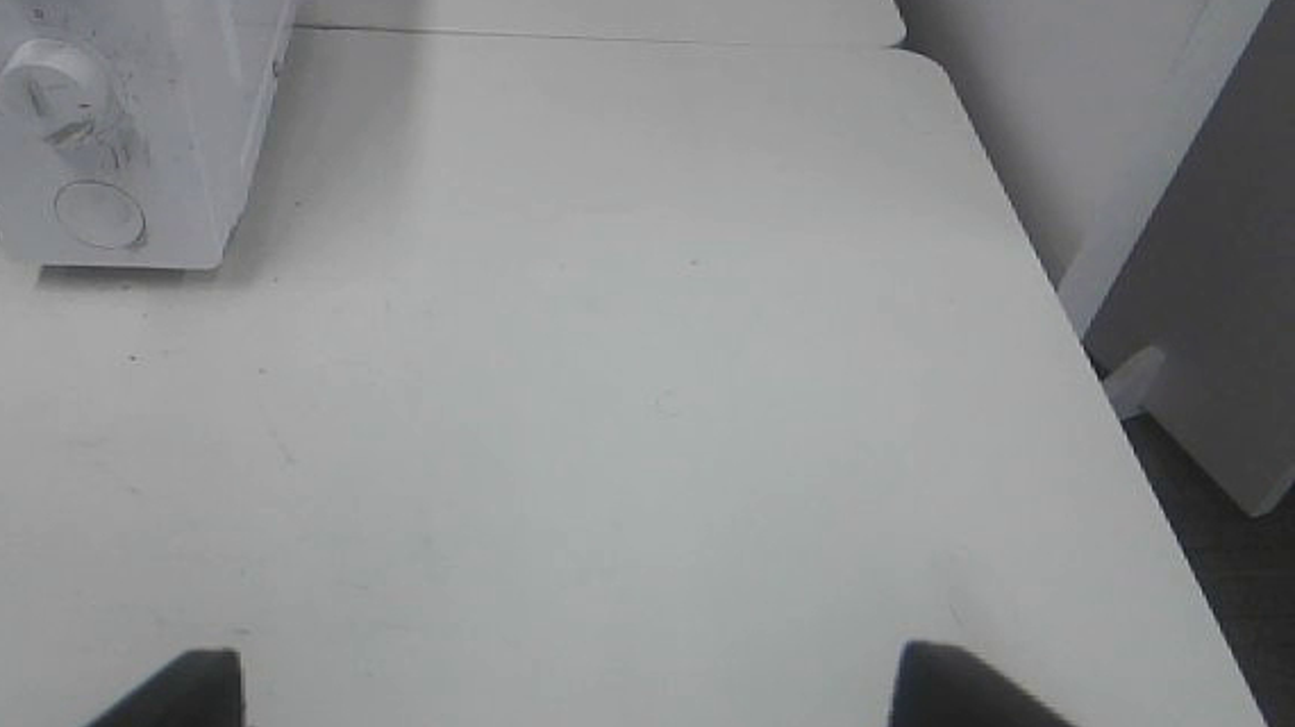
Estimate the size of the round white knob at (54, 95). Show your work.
Actual span ~ 3.7 cm
Endpoints: (29, 129), (88, 53)
Span in the image = sqrt((88 - 29)**2 + (129 - 53)**2) = 96 px
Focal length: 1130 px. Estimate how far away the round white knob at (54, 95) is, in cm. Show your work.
Depth = focal length * actual span / span in the image = 1130 * 3.7 / 96 = 43.6 cm
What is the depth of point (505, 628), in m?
0.415
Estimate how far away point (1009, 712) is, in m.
0.100
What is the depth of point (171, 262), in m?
0.512
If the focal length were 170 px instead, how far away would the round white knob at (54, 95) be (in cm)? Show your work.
Depth = focal length * actual span / span in the image = 170 * 3.7 / 96 = 6.6 cm
